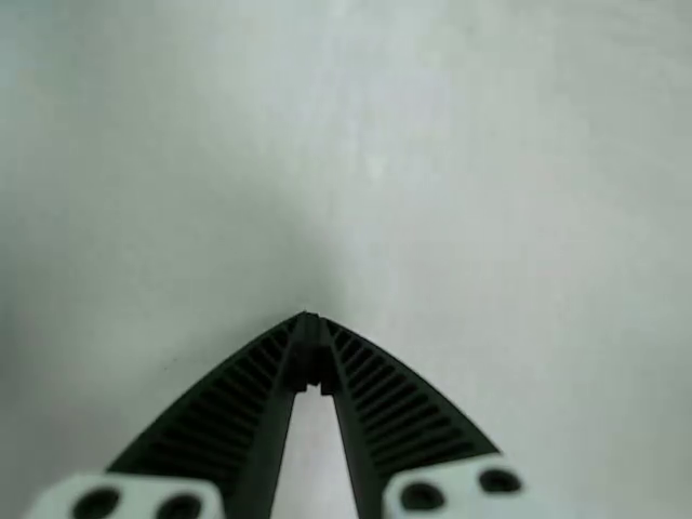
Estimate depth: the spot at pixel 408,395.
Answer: 3.9 inches
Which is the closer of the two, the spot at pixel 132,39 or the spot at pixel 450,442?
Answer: the spot at pixel 450,442
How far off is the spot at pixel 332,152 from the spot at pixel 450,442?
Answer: 2.9 inches
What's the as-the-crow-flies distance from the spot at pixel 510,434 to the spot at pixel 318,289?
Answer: 2.5 inches
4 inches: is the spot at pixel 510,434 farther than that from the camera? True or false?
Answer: true
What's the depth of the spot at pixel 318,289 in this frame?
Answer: 5.1 inches
